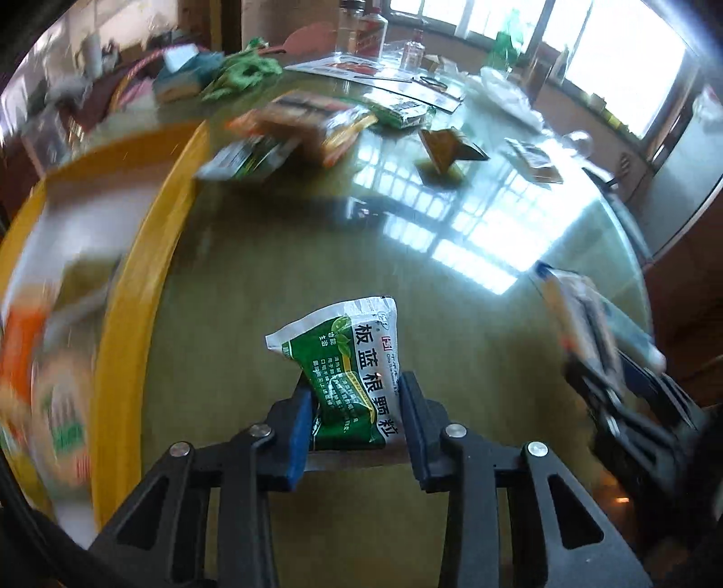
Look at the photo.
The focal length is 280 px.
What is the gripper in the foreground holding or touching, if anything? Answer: A green and white packet.
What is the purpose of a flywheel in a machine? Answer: A flywheel stores rotational energy and helps to keep the speed of the machine steady.
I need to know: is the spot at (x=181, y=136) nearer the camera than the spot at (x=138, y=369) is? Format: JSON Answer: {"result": false}
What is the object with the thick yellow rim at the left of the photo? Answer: It is an open box or bin with several packaged items inside.
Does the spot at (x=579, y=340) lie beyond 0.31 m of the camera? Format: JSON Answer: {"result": false}
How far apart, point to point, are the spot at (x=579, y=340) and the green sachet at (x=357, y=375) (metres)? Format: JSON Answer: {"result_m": 0.155}
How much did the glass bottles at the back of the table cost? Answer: The photo does not show what the bottles cost, so this cannot be determined.
